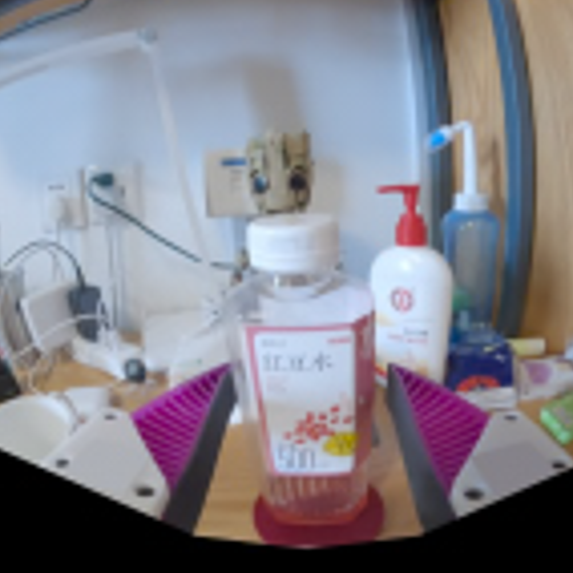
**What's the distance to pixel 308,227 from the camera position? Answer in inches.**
5.2 inches

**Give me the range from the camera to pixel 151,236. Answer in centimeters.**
46.5 centimeters

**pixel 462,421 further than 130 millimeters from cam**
no

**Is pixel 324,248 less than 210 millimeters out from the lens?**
yes

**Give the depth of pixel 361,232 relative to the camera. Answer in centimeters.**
50.3 centimeters

